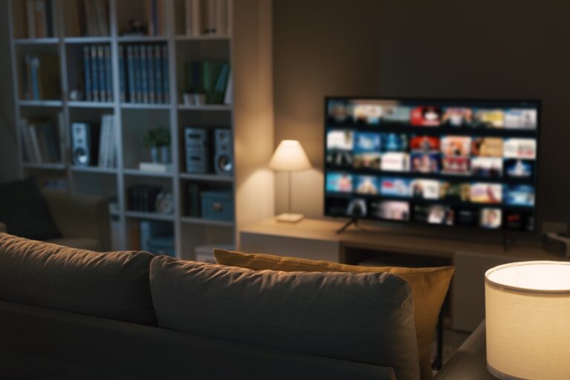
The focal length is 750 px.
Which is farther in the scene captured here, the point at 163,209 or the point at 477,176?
the point at 163,209

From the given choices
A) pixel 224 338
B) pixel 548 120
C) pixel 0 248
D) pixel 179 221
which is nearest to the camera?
pixel 224 338

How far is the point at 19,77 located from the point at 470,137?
10.5 feet

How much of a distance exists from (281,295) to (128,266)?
50 cm

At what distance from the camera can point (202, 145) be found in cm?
474

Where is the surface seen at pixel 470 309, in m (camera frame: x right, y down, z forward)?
(0.99, 0.64, 4.01)

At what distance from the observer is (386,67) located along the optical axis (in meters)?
4.50

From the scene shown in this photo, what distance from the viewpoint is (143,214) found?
5.02m

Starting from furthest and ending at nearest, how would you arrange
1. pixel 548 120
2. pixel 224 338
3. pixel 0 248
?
1. pixel 548 120
2. pixel 0 248
3. pixel 224 338

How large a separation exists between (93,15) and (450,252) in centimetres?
284

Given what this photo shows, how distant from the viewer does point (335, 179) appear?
14.9 ft

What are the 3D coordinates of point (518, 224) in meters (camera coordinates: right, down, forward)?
(1.28, 0.19, 4.10)

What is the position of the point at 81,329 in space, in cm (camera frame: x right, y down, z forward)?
(-56, 38, 206)

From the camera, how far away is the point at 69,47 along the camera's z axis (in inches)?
201

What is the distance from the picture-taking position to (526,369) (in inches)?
67.2

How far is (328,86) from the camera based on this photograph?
186 inches

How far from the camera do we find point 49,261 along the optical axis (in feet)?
7.26

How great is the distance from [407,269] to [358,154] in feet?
8.25

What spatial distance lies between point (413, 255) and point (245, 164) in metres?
1.18

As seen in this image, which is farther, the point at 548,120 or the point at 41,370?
the point at 548,120

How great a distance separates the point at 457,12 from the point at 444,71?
337 millimetres

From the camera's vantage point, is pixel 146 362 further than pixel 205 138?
No

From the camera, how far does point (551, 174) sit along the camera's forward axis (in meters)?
4.17
